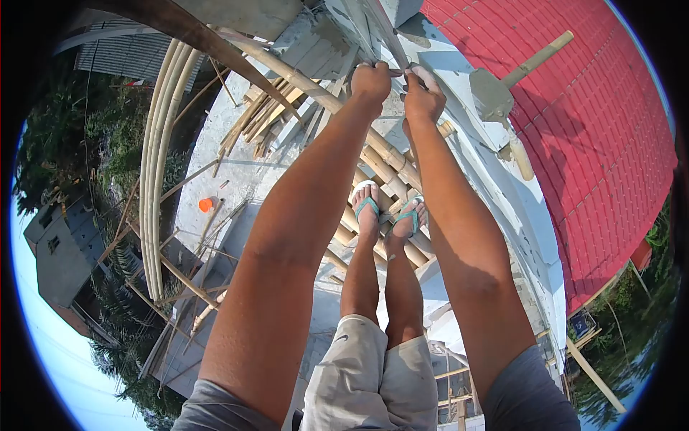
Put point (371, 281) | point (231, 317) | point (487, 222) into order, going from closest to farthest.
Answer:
point (231, 317)
point (487, 222)
point (371, 281)

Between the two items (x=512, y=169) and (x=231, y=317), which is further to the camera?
(x=512, y=169)

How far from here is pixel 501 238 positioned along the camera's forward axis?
0.23 m

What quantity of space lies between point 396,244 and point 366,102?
0.61m

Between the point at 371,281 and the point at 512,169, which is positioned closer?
the point at 512,169

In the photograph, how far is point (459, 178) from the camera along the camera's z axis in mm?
276

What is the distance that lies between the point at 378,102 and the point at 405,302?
19.97 inches

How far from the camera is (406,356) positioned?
440mm

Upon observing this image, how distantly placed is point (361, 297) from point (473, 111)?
51.7 centimetres

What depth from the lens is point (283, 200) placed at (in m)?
0.20

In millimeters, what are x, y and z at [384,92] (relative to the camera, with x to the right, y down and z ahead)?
(55, -203, 310)

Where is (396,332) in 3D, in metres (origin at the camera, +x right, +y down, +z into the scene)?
(0.117, 0.290, 0.505)

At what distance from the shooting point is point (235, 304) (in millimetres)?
149

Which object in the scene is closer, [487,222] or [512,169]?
[487,222]

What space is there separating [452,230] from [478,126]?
28.7cm

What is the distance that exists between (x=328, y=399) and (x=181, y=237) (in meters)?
4.31

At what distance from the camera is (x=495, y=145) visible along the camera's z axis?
0.38 meters

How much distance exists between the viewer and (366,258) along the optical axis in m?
0.71

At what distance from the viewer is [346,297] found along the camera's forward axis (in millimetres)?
585

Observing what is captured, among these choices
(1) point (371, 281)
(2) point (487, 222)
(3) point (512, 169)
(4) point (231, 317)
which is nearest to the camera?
(4) point (231, 317)

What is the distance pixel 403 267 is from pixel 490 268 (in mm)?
512

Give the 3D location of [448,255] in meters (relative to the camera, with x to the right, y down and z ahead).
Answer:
(0.126, 0.047, 0.261)

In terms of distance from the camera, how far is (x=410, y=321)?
0.51 metres
